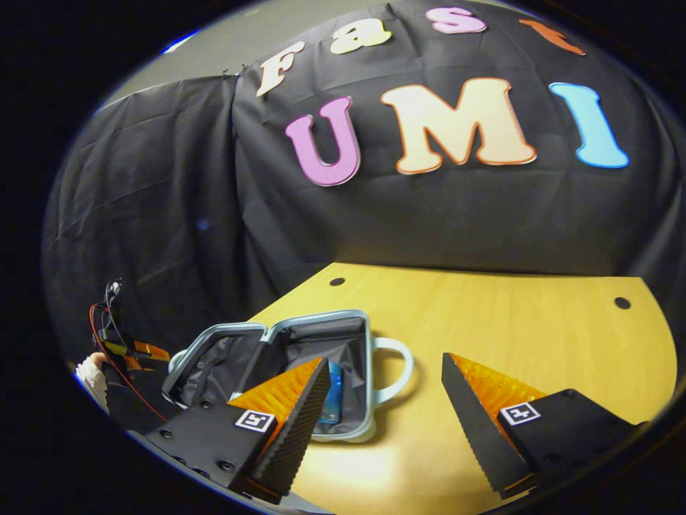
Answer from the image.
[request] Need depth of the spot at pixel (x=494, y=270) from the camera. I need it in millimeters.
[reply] Around 544 millimeters.
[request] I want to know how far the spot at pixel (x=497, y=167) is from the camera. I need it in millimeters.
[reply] Around 435 millimeters.
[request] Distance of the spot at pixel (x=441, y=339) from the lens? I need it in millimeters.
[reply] Around 402 millimeters.
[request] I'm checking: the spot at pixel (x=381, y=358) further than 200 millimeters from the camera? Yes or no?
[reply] Yes.
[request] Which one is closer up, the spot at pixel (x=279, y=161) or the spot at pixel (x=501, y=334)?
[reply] The spot at pixel (x=501, y=334).
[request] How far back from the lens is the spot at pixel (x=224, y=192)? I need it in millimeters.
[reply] Around 1000 millimeters.
